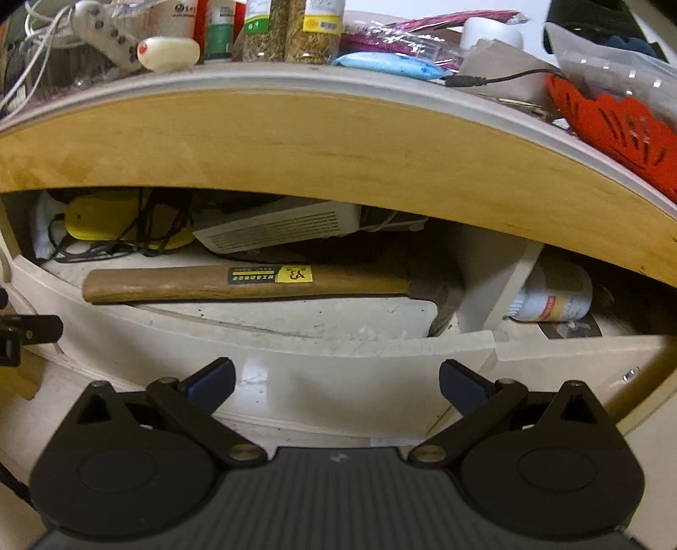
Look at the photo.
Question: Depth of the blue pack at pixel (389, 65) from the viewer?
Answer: 25.4 cm or so.

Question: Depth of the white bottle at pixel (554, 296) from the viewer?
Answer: 22.5 cm or so.

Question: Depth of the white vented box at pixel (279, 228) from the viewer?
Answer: 24.7 cm or so.

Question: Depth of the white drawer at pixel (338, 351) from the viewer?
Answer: 21.7 cm or so.

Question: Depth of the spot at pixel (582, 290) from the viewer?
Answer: 22.7 cm or so.

